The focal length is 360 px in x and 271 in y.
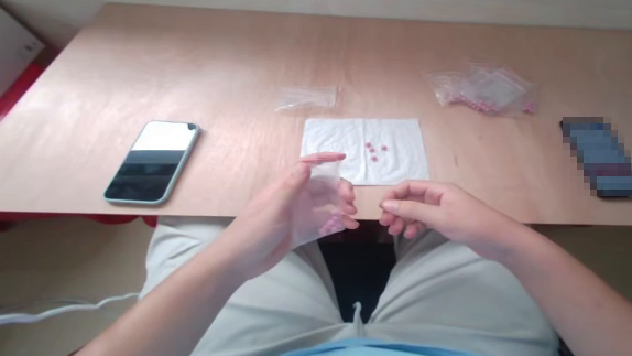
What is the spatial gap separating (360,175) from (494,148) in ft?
0.681

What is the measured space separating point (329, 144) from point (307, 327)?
0.914ft

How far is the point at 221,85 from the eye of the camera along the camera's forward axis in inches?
22.64

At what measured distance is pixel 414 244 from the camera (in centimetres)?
54.3

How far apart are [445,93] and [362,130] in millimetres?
166

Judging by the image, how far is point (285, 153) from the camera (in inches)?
20.32

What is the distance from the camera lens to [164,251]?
1.625 feet

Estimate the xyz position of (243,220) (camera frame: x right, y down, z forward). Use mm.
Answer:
(-58, 44, 336)

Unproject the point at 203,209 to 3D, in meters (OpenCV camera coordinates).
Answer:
(-0.134, 0.045, 0.493)

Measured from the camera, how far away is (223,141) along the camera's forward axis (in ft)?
1.743

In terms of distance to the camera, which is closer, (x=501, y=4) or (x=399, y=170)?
(x=399, y=170)

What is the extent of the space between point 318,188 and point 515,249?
0.195 m

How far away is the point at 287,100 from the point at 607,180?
1.577ft

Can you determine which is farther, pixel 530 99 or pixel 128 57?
pixel 128 57

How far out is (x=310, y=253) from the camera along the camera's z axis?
1.895 ft

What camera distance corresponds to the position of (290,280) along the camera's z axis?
0.493 m

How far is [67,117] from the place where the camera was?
1.846 ft

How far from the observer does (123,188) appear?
499 mm

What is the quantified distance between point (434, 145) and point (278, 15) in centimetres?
46.4

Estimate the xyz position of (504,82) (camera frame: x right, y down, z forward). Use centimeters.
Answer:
(31.6, -20.7, 53.5)
